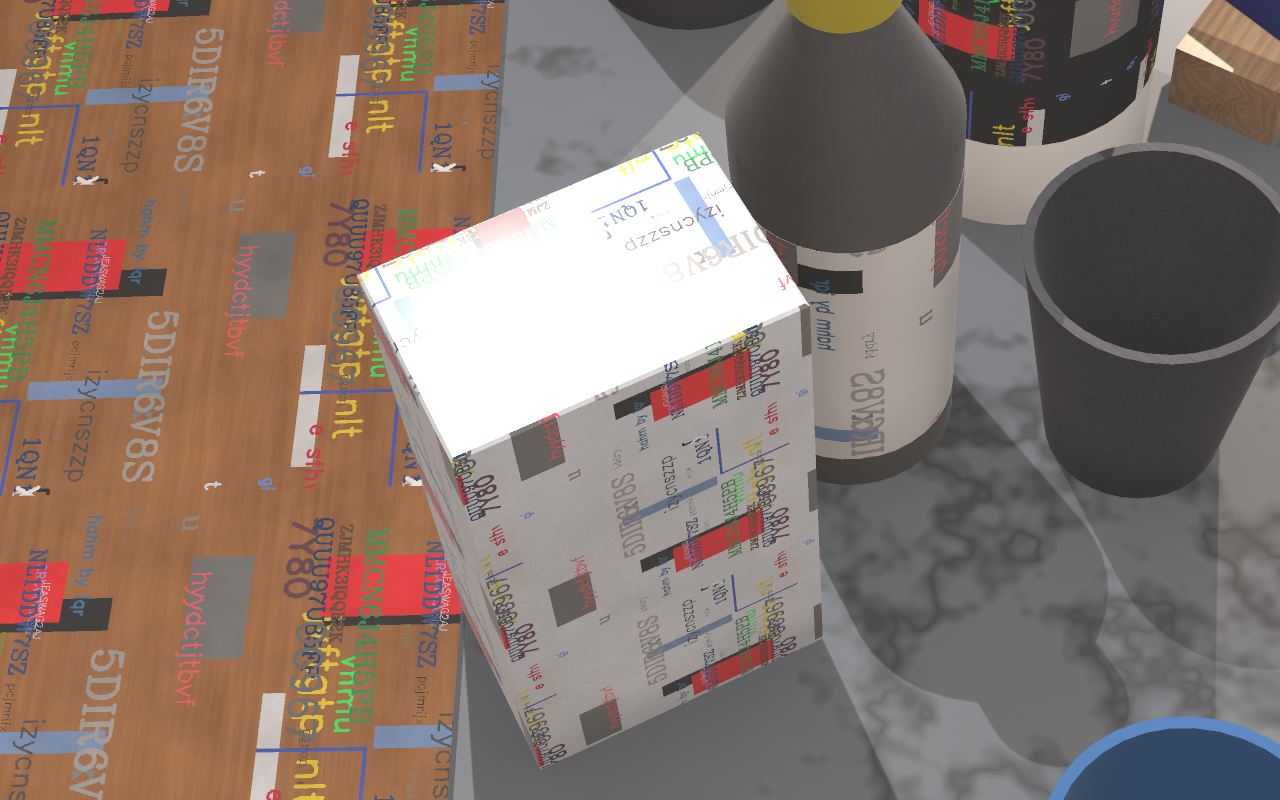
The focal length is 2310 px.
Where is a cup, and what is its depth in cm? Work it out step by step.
Location: (1150, 289)
Edges: (1151, 142), (1151, 496)
Span in the image = 496 - 142 = 354 px
Real span ≈ 10.7 cm
Distance from the camera = focal length · real span / span in the image = 2310 · 10.7 / 354 = 69.8 cm
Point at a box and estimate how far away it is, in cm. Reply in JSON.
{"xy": [613, 441], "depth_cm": 53.9}
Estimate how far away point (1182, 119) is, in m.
0.765
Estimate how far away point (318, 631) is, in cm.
142.2
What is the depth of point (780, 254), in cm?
61.2
